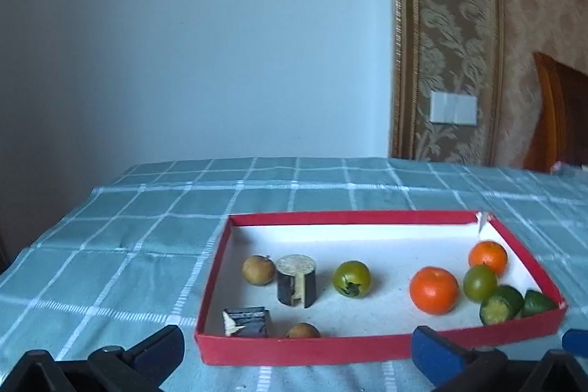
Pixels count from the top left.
Query: Who's closer to the camera, the wooden headboard or the small brown round fruit @ (257, 269)?
Result: The small brown round fruit.
Query: For my lab report, what is the width of the green tomato @ (352, 279)? A rough figure will do. Don't use digits.
Result: Three centimetres.
Query: How far from the green tomato @ (352, 279) is the small brown round fruit @ (257, 269)? A rough figure will do. Don't use digits.
Result: Nine centimetres.
Query: How far back from the lens is the green tomato @ (352, 279)? A rough figure will do. Don't use digits.
Result: Twenty-nine centimetres.
